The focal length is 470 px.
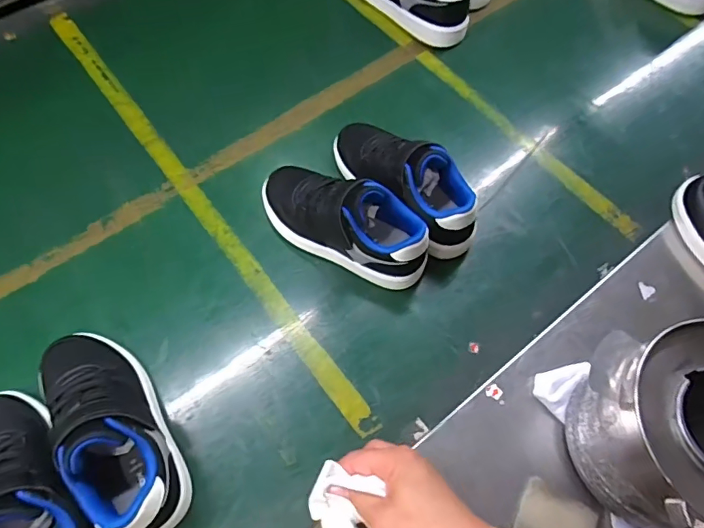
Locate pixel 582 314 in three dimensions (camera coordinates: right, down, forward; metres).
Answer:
(0.222, 0.049, 0.461)

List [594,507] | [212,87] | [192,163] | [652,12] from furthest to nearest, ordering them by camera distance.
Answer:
1. [652,12]
2. [212,87]
3. [192,163]
4. [594,507]

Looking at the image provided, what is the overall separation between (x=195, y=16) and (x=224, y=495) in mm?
619

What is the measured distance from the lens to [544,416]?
42.9 centimetres

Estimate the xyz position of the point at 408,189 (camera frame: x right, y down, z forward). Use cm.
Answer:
(5.6, -7.4, 46.8)

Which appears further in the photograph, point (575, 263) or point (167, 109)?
point (167, 109)

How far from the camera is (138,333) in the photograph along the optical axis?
0.475 metres

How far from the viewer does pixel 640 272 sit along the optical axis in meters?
0.481

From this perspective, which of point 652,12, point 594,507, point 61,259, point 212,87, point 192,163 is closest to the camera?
point 594,507

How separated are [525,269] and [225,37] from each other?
1.637 ft

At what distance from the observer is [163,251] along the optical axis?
0.509 meters

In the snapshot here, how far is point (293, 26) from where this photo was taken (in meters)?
0.656

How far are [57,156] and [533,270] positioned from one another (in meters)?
0.615

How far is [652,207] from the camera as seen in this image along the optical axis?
53.5 centimetres

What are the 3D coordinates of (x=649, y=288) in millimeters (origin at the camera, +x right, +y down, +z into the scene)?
(292, 24, 471)

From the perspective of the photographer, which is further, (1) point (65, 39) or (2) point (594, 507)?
(1) point (65, 39)

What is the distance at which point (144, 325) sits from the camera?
0.479m

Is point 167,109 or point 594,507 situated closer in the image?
point 594,507

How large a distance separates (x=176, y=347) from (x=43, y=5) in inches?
20.78

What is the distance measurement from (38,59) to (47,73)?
0.021 m

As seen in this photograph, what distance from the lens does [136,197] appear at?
0.534m

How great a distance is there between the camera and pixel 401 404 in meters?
0.448

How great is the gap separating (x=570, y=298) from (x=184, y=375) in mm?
398
